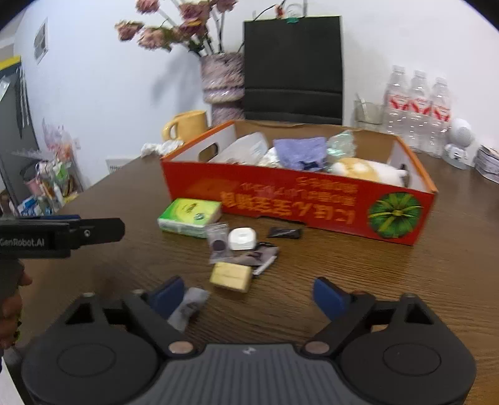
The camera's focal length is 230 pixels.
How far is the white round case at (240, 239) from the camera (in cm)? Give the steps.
True size ≈ 3.0 cm
Edges: (228, 239), (256, 239)
Size in pixels = 256 - 228 = 28 px
Distance = focal length · true size / size in pixels = 230 · 3.0 / 28 = 24.6 cm
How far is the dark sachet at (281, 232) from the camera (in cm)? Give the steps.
True size ≈ 3.7 cm
Edges: (268, 232), (302, 234)
Size in pixels = √((302 - 268)² + (234 - 232)²) = 34 px
Distance = focal length · true size / size in pixels = 230 · 3.7 / 34 = 25.0 cm
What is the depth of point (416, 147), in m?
0.494
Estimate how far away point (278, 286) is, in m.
0.201
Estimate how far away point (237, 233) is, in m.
0.249
